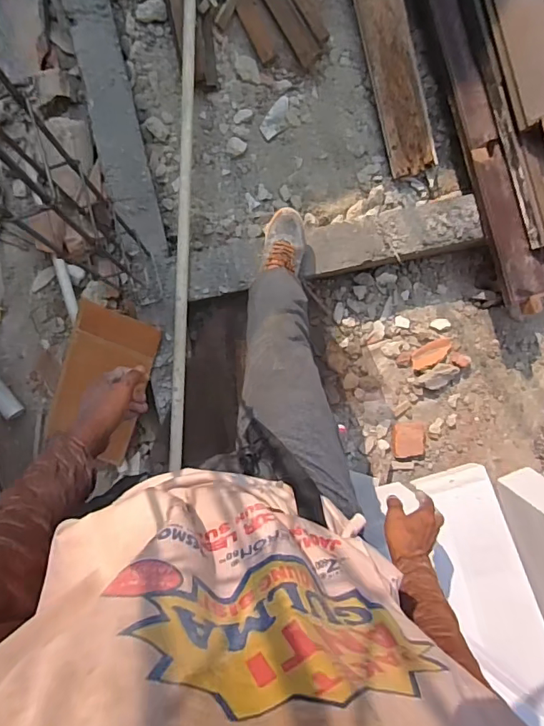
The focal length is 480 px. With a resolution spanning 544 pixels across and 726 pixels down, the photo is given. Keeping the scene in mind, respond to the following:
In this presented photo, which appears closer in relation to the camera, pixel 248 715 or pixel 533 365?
pixel 248 715

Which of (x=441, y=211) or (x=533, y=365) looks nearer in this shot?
(x=441, y=211)

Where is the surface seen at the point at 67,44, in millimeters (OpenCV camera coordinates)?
(-641, -997, 1483)

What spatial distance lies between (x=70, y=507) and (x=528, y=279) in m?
1.351

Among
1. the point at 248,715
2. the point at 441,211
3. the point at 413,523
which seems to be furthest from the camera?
the point at 441,211

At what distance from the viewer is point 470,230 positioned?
4.733 feet

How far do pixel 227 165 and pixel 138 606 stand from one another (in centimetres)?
147.8

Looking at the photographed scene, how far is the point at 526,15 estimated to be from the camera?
124.4 centimetres

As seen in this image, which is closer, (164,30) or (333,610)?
(333,610)

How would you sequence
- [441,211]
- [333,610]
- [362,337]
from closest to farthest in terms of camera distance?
[333,610] < [441,211] < [362,337]

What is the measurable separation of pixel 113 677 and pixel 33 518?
27.5 cm

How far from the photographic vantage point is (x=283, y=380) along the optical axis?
723 mm

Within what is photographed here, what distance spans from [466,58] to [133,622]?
5.273 feet

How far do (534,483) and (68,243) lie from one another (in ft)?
4.884

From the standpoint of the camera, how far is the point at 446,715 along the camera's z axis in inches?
9.77

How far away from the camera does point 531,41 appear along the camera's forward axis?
124.9 centimetres

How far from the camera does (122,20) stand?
4.719ft

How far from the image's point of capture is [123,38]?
4.713 feet

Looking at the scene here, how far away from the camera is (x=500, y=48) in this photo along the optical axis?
1285 millimetres

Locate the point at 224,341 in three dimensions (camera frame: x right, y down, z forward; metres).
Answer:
(-0.140, -0.064, 1.414)

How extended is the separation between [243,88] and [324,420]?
1303 millimetres

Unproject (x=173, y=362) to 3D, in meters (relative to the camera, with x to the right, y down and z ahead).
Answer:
(-0.273, -0.002, 1.332)

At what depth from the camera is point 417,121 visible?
4.796ft
